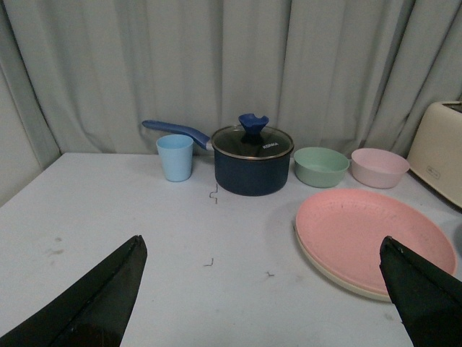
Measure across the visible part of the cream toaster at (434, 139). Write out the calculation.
True size ≈ 18.3 cm
Edges: (434, 103), (434, 189)
Apparent size = 189 - 103 = 86 px
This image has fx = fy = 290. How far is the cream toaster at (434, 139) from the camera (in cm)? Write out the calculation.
Distance = focal length · true size / apparent size = 290 · 18.3 / 86 = 61.7 cm
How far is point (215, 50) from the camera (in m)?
0.571
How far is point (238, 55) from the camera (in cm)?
56.5
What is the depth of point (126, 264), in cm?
8.5
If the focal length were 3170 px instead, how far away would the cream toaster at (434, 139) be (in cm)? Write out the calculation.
Distance = focal length · true size / apparent size = 3170 · 18.3 / 86 = 674.5 cm
